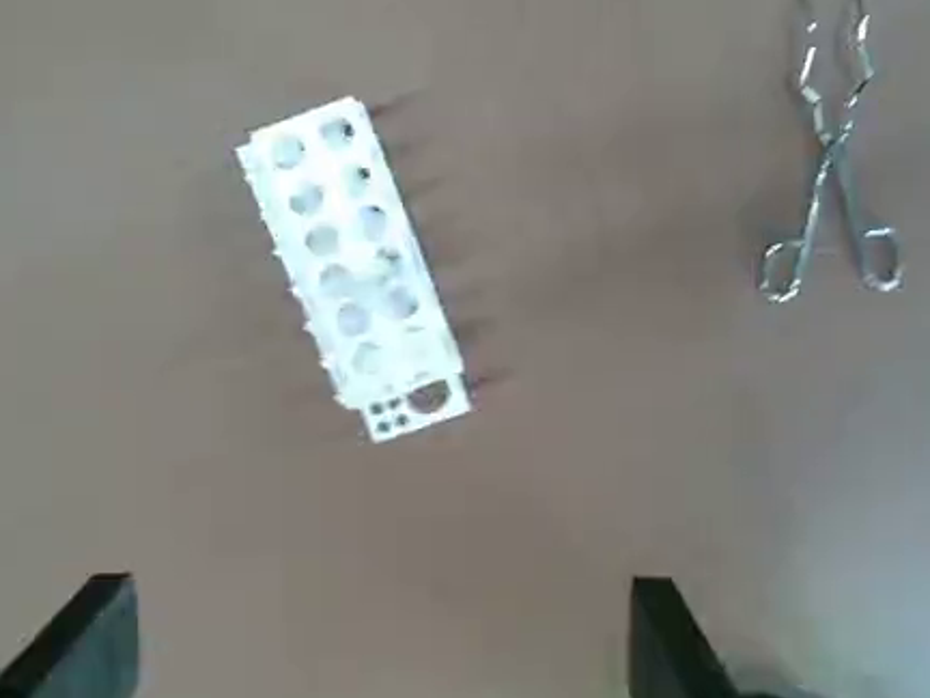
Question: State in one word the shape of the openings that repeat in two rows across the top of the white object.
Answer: Circles

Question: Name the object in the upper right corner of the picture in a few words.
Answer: metal crucible tongs

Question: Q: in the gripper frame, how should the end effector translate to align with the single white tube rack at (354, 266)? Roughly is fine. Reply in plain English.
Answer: Move the gripper 5 centimeters to the left and 3 centimeters up.

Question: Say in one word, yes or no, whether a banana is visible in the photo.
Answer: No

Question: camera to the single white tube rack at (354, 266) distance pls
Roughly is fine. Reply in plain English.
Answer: About 55 centimeters.

